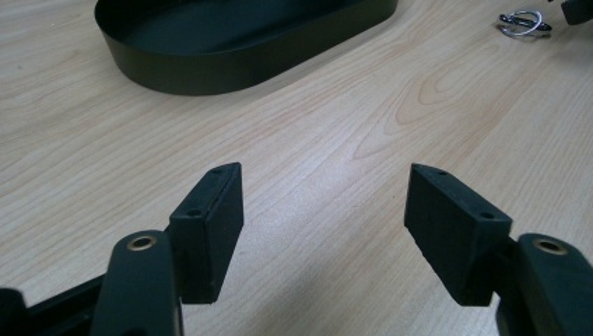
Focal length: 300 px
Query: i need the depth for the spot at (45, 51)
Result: 23.6 cm.
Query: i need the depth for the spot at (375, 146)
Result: 18.5 cm.
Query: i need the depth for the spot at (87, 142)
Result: 17.8 cm.
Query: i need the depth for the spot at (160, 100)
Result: 20.4 cm.
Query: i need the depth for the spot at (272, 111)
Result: 20.2 cm.
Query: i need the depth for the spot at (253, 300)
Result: 12.7 cm.
